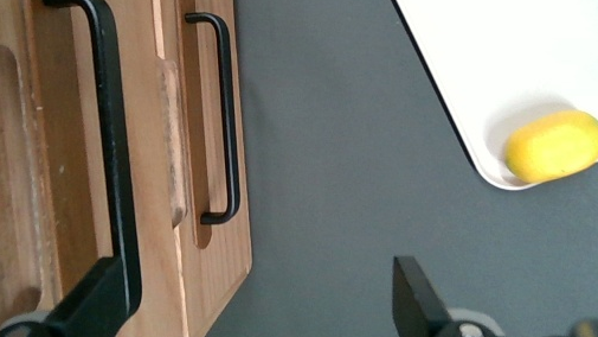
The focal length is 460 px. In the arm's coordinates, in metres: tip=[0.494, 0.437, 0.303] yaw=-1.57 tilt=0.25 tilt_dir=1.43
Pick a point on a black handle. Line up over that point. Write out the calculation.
Black handle: at (194, 18)
Spot straight below the gripper: (352, 130)
Offset right in the image ≈ -0.106 m
Offset up in the image ≈ 0.105 m
Image right, in the arm's axes = (cos(yaw), sin(yaw)) = (cos(-1.57), sin(-1.57)) = (0.001, -1.000)
Image up, in the arm's axes = (-sin(yaw), cos(yaw)) = (1.000, 0.001)
Move = offset right × image right + offset up × image up = -0.106 × (0.001, -1.000) + 0.105 × (1.000, 0.001) = (0.105, 0.106) m
Goal = tip + move = (0.494, 0.437) + (0.105, 0.106) = (0.599, 0.543) m
Length of the move = √(0.105² + 0.106²) = 0.149 m
Lined up before moving (within 0.02 m)? 0.149 ≥ 0.02, so no
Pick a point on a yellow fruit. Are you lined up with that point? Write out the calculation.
Yellow fruit: at (559, 144)
Spot straight below the gripper: (352, 130)
Offset right in the image ≈ 0.177 m
Offset up in the image ≈ -0.002 m
Image right, in the arm's axes = (cos(yaw), sin(yaw)) = (cos(-1.57), sin(-1.57)) = (0.001, -1.000)
Image up, in the arm's axes = (-sin(yaw), cos(yaw)) = (1.000, 0.001)
Move = offset right × image right + offset up × image up = 0.177 × (0.001, -1.000) + (-0.002) × (1.000, 0.001) = (-0.002, -0.177) m
Goal = tip + move = (0.494, 0.437) + (-0.002, -0.177) = (0.492, 0.260) m
Length of the move = √((-0.002)² + (-0.177)²) = 0.177 m
Lined up (within 0.02 m)? 0.177 ≥ 0.02, so no
